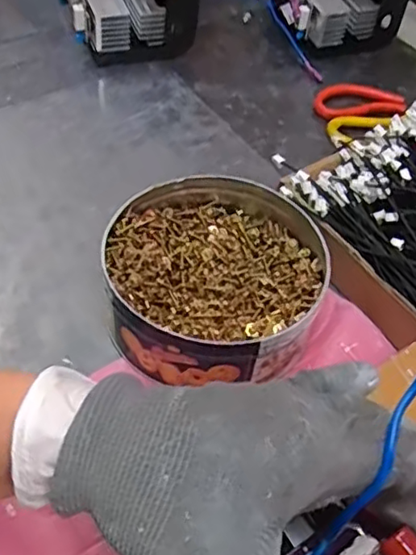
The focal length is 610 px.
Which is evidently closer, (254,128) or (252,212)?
(252,212)

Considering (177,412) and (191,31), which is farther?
(191,31)

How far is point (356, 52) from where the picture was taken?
0.676 meters

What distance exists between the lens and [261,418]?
0.702ft

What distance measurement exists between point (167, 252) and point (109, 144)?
0.596 ft

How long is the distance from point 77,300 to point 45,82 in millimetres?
267

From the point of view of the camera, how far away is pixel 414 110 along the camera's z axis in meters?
0.494

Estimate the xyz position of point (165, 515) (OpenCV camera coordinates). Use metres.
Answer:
(-0.014, 0.078, 0.202)

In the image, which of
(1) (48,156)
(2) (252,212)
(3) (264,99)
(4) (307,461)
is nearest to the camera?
(4) (307,461)

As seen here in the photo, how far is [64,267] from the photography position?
46.0 centimetres

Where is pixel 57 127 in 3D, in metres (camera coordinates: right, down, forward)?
(-0.137, -0.137, 0.557)

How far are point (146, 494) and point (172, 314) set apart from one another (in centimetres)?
18.9

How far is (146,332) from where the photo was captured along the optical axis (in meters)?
0.370

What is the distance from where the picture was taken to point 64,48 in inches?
24.77

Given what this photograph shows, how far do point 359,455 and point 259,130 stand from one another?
0.419 meters

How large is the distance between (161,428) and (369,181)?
319mm

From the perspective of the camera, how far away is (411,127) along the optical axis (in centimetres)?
48.8

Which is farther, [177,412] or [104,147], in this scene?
[104,147]

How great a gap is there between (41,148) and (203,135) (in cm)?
14.6

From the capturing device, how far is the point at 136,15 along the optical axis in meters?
0.593

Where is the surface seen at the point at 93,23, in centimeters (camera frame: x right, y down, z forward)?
(-11.3, -25.1, 60.2)

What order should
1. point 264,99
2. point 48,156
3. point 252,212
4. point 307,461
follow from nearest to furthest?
point 307,461 < point 252,212 < point 48,156 < point 264,99

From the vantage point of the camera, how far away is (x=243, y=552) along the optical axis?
20.2cm
